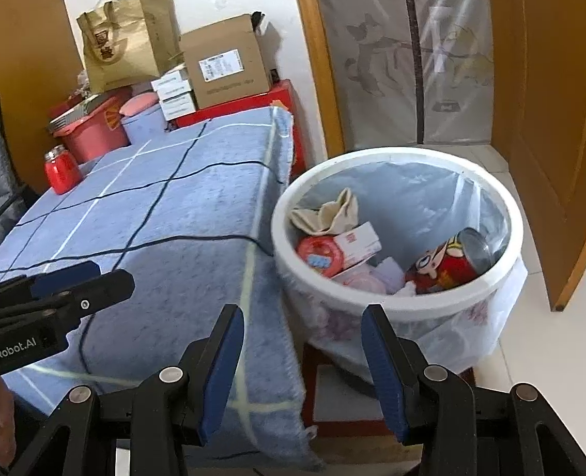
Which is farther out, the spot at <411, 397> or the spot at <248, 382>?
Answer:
spot at <248, 382>
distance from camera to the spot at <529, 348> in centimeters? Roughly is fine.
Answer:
59
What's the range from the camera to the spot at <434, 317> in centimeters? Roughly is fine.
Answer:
20
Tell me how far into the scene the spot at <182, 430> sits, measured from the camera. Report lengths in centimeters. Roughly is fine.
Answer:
6
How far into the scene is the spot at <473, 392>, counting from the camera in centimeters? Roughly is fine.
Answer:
7
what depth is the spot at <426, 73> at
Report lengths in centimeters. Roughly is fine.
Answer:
122
